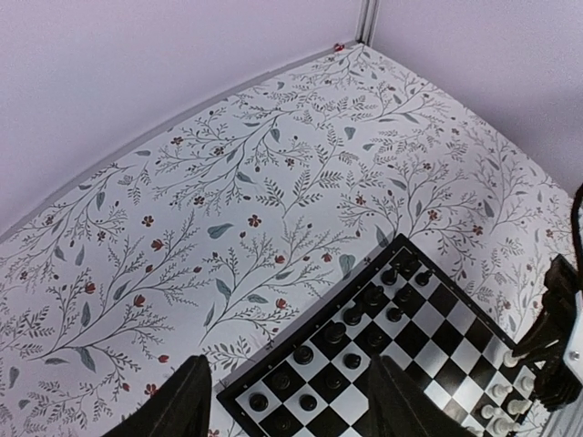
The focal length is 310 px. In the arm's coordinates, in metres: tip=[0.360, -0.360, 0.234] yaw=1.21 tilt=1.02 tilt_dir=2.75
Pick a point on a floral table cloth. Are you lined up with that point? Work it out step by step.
Floral table cloth: at (197, 243)
Spot straight below the gripper: (279, 385)
Gap right in the image ≈ -0.102 m
Gap up in the image ≈ 0.160 m
Image right, in the arm's axes = (cos(yaw), sin(yaw)) = (cos(1.21), sin(1.21)) = (0.353, 0.936)
Image up, in the arm's axes = (-sin(yaw), cos(yaw)) = (-0.936, 0.353)
Move = gap right × image right + gap up × image up = -0.102 × (0.353, 0.936) + 0.160 × (-0.936, 0.353) = (-0.186, -0.039) m
Target = tip + move = (0.360, -0.360) + (-0.186, -0.039) = (0.174, -0.399) m
Distance to move = √((-0.186)² + (-0.039)²) = 0.190 m
Lined up (within 0.02 m)? 0.190 ≥ 0.02, so no
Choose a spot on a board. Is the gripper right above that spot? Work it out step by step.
Board: at (446, 343)
Spot straight below the gripper: (279, 385)
Gap right in the image ≈ 0.182 m
Gap up in the image ≈ 0.031 m
Image right, in the arm's axes = (cos(yaw), sin(yaw)) = (cos(1.21), sin(1.21)) = (0.353, 0.936)
Image up, in the arm's axes = (-sin(yaw), cos(yaw)) = (-0.936, 0.353)
Move = gap right × image right + gap up × image up = 0.182 × (0.353, 0.936) + 0.031 × (-0.936, 0.353) = (0.035, 0.181) m
Target = tip + move = (0.360, -0.360) + (0.035, 0.181) = (0.395, -0.179) m
Distance to move = √(0.035² + 0.181²) = 0.184 m
Lined up (within 0.02 m)? 0.184 ≥ 0.02, so no
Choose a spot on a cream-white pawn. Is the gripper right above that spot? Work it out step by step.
Cream-white pawn: at (488, 411)
Spot straight below the gripper: (279, 385)
Gap right in the image ≈ 0.224 m
Gap up in the image ≈ -0.055 m
Image right, in the arm's axes = (cos(yaw), sin(yaw)) = (cos(1.21), sin(1.21)) = (0.353, 0.936)
Image up, in the arm's axes = (-sin(yaw), cos(yaw)) = (-0.936, 0.353)
Move = gap right × image right + gap up × image up = 0.224 × (0.353, 0.936) + (-0.055) × (-0.936, 0.353) = (0.131, 0.190) m
Target = tip + move = (0.360, -0.360) + (0.131, 0.190) = (0.491, -0.170) m
Distance to move = √(0.131² + 0.190²) = 0.231 m
Lined up (within 0.02 m)? 0.231 ≥ 0.02, so no
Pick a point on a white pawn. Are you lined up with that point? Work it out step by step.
White pawn: at (516, 407)
Spot straight below the gripper: (279, 385)
Gap right in the image ≈ 0.261 m
Gap up in the image ≈ -0.061 m
Image right, in the arm's axes = (cos(yaw), sin(yaw)) = (cos(1.21), sin(1.21)) = (0.353, 0.936)
Image up, in the arm's axes = (-sin(yaw), cos(yaw)) = (-0.936, 0.353)
Move = gap right × image right + gap up × image up = 0.261 × (0.353, 0.936) + (-0.061) × (-0.936, 0.353) = (0.149, 0.223) m
Target = tip + move = (0.360, -0.360) + (0.149, 0.223) = (0.509, -0.137) m
Distance to move = √(0.149² + 0.223²) = 0.268 m
Lined up (within 0.02 m)? 0.268 ≥ 0.02, so no
